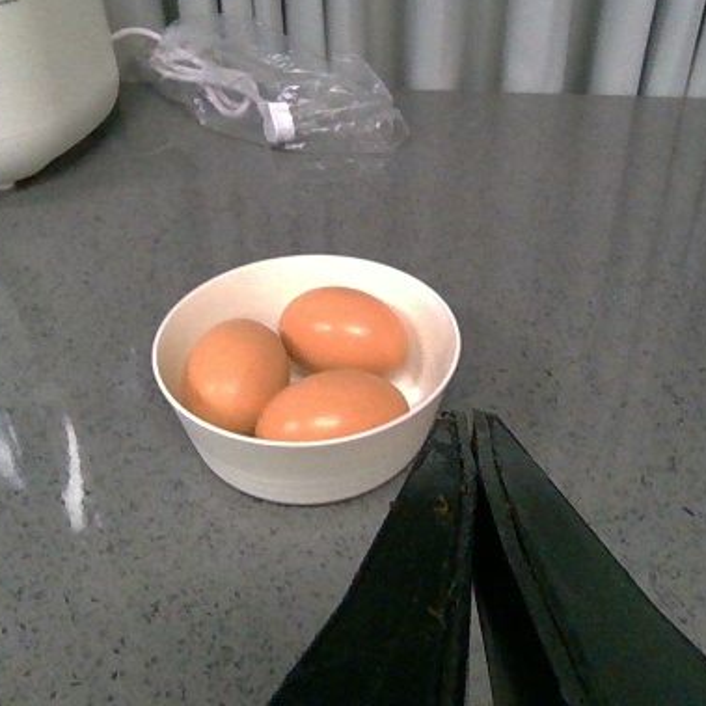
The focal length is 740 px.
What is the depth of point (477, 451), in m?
0.089
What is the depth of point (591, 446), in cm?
31.0
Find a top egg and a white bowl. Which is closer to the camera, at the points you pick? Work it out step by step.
Top egg: at (334, 328), depth ≈ 31.5 cm
White bowl: at (338, 468), depth ≈ 25.8 cm
Comparison: 25.8 < 31.5
Closer to the camera: white bowl
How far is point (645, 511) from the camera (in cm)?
28.2
